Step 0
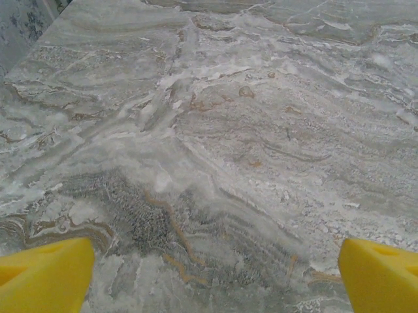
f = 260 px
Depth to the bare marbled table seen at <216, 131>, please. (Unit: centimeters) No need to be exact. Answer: 20 centimetres.
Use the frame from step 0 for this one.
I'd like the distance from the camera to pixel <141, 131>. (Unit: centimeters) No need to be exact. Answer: 20 centimetres.
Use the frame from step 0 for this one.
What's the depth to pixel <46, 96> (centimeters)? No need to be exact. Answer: 23 centimetres.
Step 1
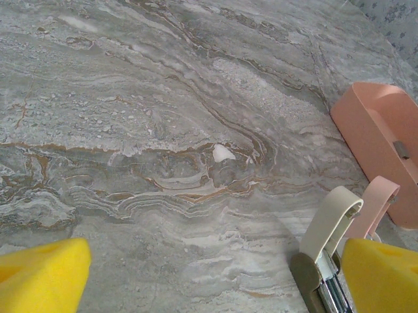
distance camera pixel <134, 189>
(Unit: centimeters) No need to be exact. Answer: 18 centimetres.
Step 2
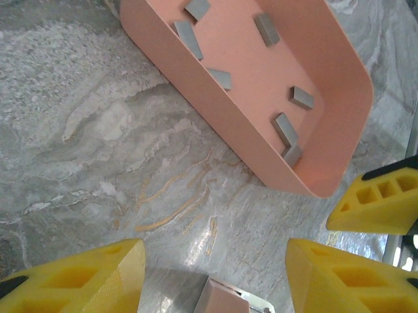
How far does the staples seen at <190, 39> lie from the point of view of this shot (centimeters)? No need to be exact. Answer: 17 centimetres.
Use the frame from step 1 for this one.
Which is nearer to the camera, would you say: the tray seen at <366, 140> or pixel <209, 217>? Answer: Pixel <209, 217>.
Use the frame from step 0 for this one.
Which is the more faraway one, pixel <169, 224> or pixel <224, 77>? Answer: Pixel <224, 77>.
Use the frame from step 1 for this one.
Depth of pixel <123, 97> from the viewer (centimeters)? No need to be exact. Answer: 21 centimetres.
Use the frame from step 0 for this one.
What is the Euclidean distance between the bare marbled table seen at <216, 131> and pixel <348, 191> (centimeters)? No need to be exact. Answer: 10 centimetres.
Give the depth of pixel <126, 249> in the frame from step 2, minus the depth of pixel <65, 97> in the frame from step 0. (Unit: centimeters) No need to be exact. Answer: -15 centimetres.
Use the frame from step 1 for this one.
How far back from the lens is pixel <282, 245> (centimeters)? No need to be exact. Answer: 20 centimetres.
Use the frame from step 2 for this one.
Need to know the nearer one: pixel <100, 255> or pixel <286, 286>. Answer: Pixel <100, 255>.
